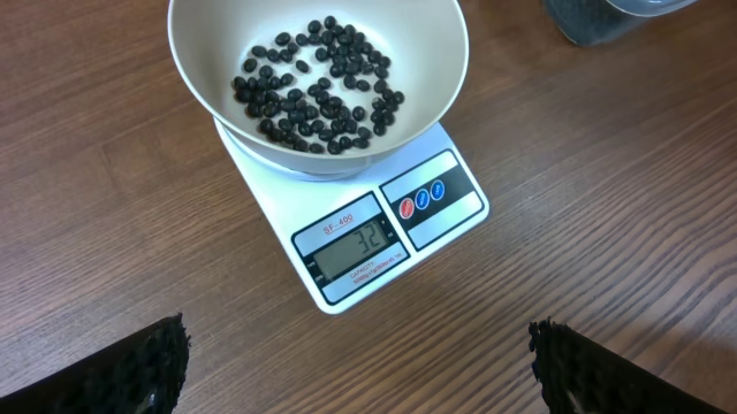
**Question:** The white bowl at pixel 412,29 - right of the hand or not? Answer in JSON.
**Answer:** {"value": true}

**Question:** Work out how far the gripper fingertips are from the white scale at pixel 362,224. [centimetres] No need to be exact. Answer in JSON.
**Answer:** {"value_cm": 17}

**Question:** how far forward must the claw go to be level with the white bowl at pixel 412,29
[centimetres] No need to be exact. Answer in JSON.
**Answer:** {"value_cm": 22}

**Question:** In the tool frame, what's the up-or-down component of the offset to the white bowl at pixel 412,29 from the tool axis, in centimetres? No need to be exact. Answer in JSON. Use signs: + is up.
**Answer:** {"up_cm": 7}

